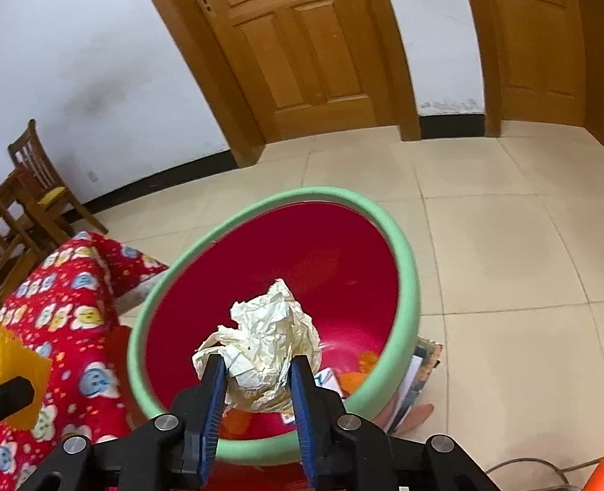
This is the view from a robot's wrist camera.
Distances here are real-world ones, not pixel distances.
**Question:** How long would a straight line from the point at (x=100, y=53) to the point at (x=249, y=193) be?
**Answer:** about 119.9 centimetres

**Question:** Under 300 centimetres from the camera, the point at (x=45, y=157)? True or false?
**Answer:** true

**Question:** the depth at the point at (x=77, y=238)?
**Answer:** about 39.2 centimetres

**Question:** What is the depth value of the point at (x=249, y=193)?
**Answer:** about 145.1 centimetres

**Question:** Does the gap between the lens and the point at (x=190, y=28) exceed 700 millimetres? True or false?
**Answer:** true

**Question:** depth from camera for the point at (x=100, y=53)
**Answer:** about 117.9 centimetres

